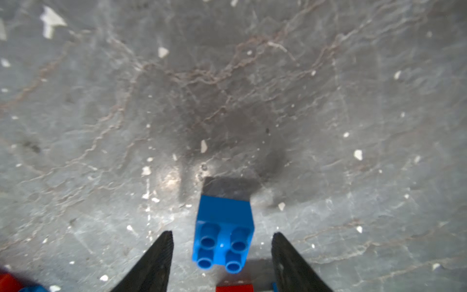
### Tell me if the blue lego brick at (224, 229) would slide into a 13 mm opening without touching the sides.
No.

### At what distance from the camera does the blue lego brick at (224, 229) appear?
3.4 in.

